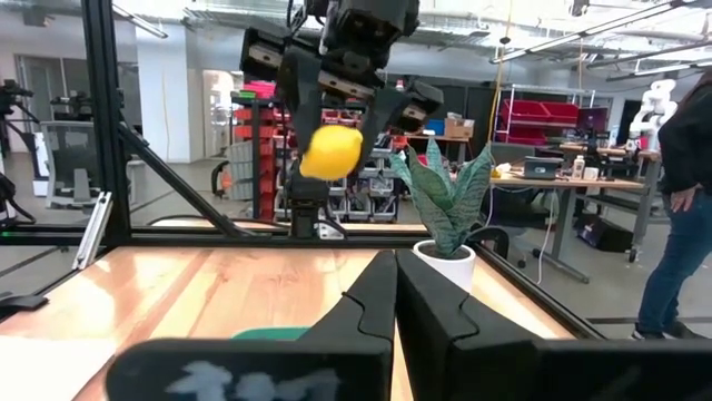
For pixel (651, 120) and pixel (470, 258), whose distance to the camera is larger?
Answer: pixel (651, 120)
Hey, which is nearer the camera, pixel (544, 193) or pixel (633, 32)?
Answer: pixel (544, 193)
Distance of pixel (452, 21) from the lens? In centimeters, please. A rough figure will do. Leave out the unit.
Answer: 468
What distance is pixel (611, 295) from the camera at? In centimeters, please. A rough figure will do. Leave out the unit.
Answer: 246
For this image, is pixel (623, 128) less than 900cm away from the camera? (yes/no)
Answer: yes
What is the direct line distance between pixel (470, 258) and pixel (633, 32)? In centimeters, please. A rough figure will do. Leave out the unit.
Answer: 576
